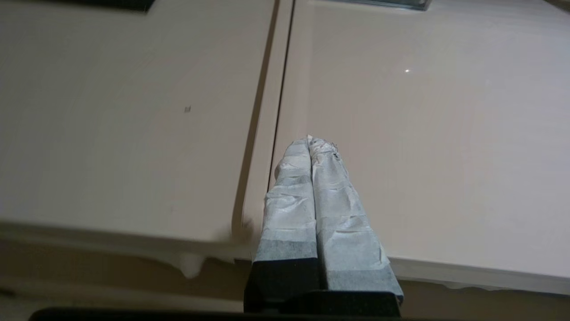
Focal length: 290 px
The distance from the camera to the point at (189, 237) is 21.7 cm.
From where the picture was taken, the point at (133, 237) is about 21.9 cm away.
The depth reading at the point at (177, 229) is 21.9 cm.
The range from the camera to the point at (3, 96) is 28.1 cm.
